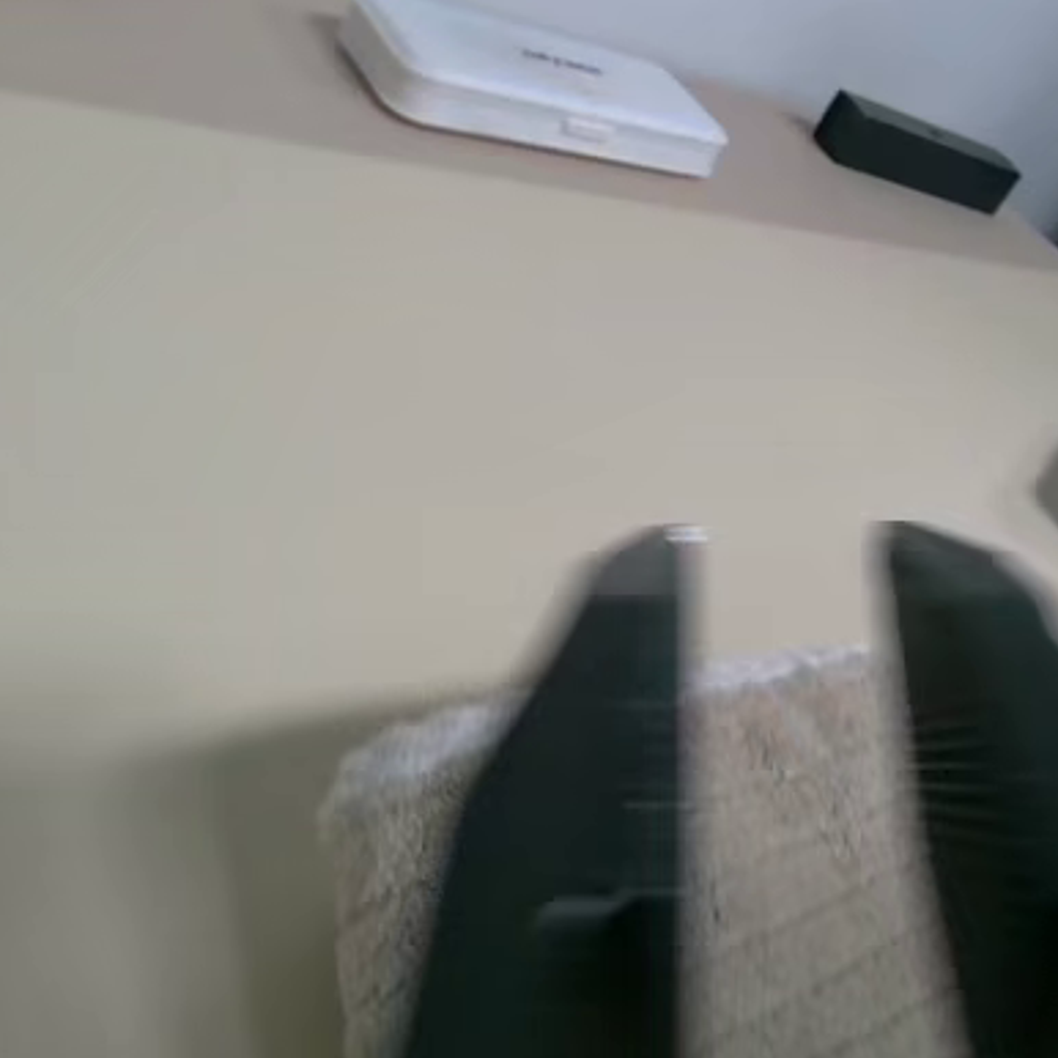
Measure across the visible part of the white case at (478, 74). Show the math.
Physical size ≈ 19.5 cm
Edges: (341, 39), (725, 139)
Apparent size = √((725 − 341)² + (139 − 39)²) = 397 px
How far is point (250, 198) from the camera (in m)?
0.362
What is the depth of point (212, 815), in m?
0.192
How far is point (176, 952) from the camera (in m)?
0.171
